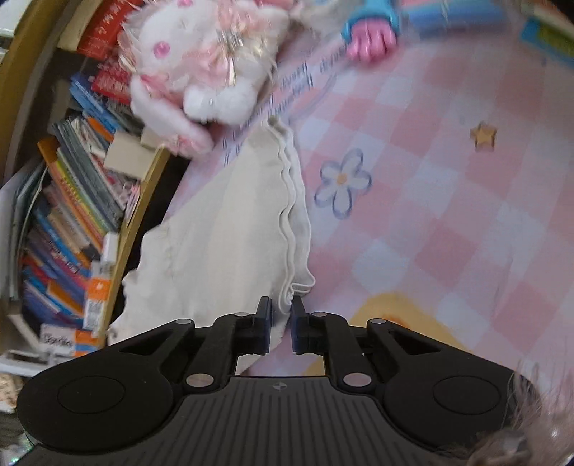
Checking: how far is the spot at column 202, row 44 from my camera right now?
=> ~20.4 centimetres.
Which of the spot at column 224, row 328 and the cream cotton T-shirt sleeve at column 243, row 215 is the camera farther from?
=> The cream cotton T-shirt sleeve at column 243, row 215.
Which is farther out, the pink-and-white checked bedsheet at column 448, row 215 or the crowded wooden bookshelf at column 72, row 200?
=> The crowded wooden bookshelf.
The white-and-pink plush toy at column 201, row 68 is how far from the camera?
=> ~21.7 centimetres.
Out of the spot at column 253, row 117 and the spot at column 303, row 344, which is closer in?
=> The spot at column 303, row 344.
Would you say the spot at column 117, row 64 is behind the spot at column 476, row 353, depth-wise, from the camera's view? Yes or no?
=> Yes.
